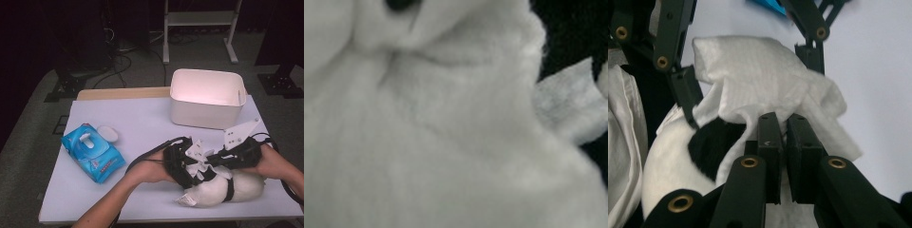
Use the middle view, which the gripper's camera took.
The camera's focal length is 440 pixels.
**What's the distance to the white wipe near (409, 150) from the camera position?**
6.6 centimeters.

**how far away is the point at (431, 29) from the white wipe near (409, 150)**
1.8 centimeters.

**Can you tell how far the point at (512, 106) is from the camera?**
6.5 centimeters.

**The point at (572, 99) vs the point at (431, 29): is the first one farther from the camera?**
Yes.

